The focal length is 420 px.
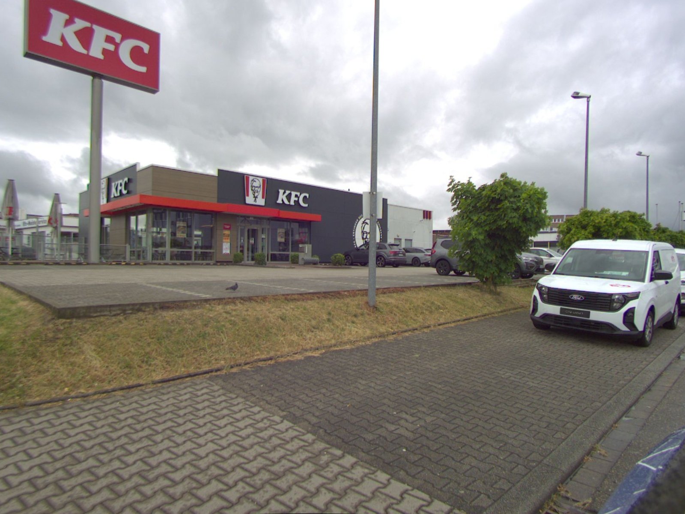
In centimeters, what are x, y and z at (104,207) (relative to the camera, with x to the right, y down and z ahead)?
(-1442, -290, 2468)

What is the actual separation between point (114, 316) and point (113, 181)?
24.8 metres

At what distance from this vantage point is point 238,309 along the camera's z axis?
6.33 m

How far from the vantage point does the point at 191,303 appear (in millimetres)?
6038

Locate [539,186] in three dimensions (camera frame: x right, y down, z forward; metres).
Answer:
(4.80, -1.67, 10.83)

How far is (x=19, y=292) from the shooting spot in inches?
259

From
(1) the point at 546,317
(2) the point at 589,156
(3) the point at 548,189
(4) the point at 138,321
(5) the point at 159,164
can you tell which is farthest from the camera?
(5) the point at 159,164

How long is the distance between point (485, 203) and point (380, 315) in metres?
5.00

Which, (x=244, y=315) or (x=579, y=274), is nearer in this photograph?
(x=244, y=315)

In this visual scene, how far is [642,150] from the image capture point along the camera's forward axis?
93.4 feet

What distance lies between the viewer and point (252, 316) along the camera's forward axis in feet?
20.6

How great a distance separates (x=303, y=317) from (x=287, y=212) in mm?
21849

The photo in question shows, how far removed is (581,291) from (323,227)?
2528 centimetres

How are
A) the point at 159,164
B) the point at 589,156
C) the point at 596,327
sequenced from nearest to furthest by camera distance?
the point at 596,327 < the point at 589,156 < the point at 159,164

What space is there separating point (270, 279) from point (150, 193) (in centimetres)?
1423

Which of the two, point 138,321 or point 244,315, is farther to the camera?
point 244,315

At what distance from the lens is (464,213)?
11580 millimetres

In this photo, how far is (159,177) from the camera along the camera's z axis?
74.8 ft

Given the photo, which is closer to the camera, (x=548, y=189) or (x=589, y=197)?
(x=548, y=189)

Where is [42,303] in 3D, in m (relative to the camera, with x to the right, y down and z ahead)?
(-4.08, 0.62, 5.48)

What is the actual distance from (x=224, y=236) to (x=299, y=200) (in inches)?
258

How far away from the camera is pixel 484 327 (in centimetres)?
833

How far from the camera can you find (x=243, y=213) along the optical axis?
2650 centimetres
